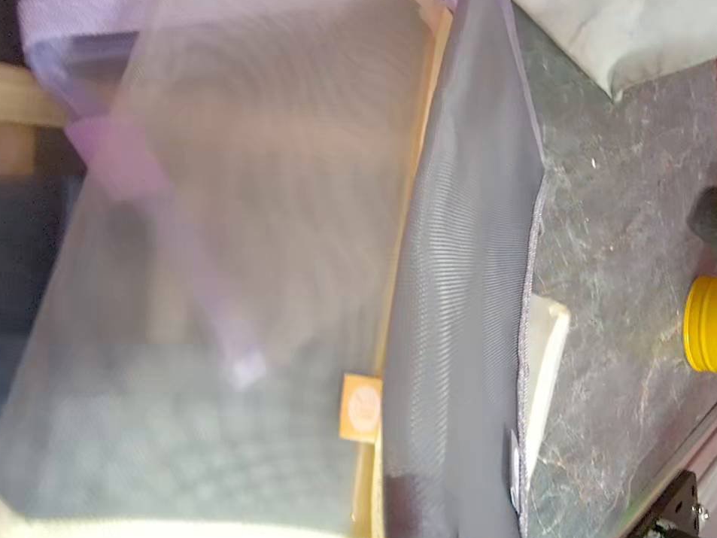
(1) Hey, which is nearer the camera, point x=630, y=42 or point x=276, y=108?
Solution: point x=276, y=108
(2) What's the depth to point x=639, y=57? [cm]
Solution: approximately 33.3 centimeters
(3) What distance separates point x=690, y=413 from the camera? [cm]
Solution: approximately 46.0 centimeters
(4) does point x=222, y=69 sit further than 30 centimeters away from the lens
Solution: no
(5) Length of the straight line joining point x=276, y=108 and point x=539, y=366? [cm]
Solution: approximately 19.4 centimeters
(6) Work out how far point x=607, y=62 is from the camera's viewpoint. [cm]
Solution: approximately 34.5 centimeters
